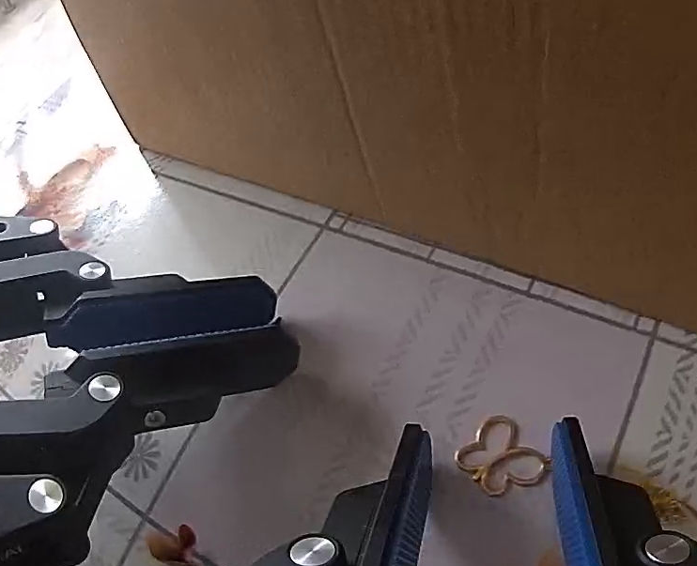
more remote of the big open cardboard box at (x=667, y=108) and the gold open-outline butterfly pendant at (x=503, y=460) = gold open-outline butterfly pendant
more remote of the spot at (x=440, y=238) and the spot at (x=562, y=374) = spot at (x=440, y=238)
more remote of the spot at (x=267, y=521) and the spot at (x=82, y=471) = spot at (x=267, y=521)
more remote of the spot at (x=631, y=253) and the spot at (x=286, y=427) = spot at (x=286, y=427)
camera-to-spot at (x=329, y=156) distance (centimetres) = 17
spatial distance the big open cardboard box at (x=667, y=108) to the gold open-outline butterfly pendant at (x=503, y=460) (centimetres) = 10
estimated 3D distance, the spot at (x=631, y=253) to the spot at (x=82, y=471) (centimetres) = 13
